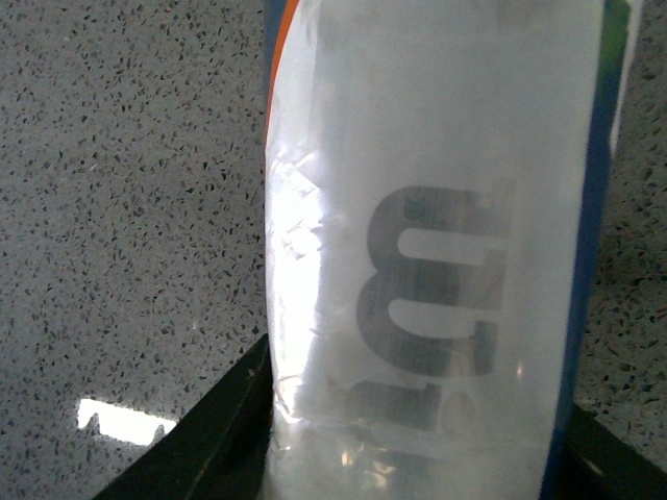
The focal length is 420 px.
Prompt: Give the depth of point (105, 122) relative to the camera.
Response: 0.161 meters

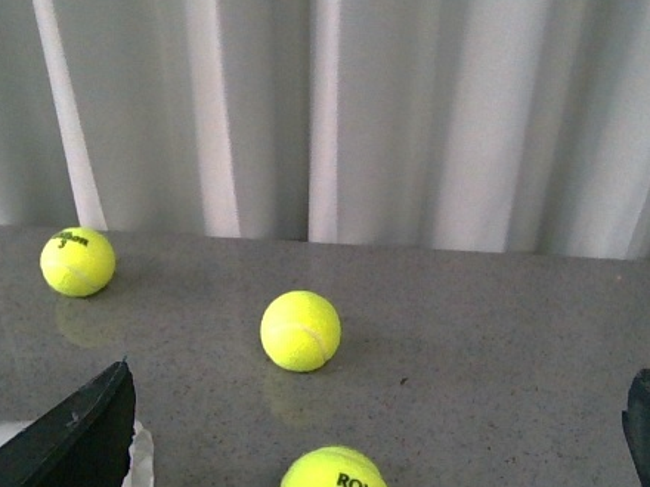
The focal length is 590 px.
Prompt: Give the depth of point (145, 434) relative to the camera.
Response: 0.437 meters

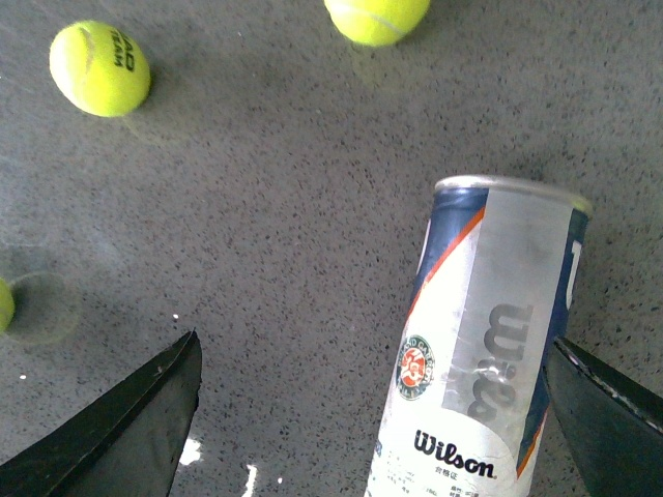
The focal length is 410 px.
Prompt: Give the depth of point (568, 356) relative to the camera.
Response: 0.091 meters

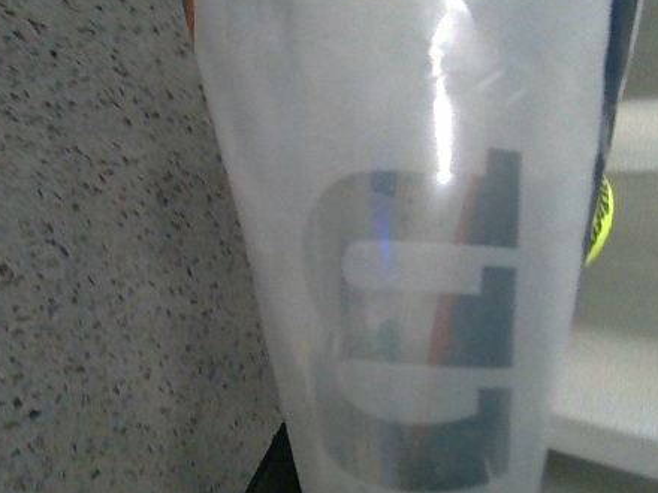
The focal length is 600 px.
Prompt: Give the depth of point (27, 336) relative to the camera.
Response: 0.134 meters

